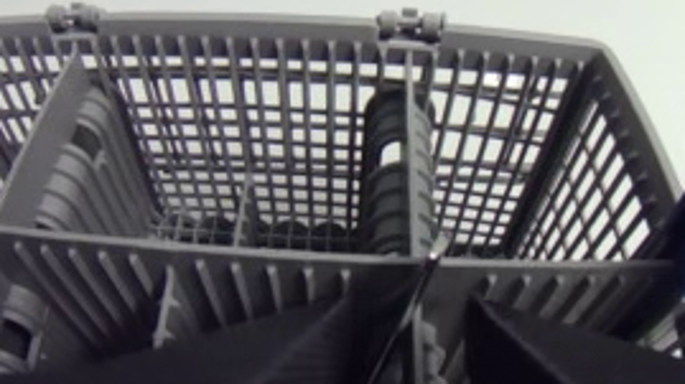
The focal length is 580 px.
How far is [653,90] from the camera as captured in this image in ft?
1.031

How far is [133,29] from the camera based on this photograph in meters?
0.161

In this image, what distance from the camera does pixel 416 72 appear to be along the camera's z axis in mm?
163

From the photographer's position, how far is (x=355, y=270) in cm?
11.4

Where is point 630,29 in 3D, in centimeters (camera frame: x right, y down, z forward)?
(19.7, -11.2, 35.3)

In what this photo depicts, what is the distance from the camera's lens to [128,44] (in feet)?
0.542

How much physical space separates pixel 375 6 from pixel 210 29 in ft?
0.703

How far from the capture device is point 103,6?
1.161 feet

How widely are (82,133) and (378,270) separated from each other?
0.344ft

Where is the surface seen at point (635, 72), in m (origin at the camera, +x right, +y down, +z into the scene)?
(0.182, -0.074, 0.325)

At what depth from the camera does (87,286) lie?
130 mm

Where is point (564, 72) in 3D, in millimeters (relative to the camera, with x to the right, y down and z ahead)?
(66, -36, 162)

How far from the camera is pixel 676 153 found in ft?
0.930

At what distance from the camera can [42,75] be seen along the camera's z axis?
0.542ft
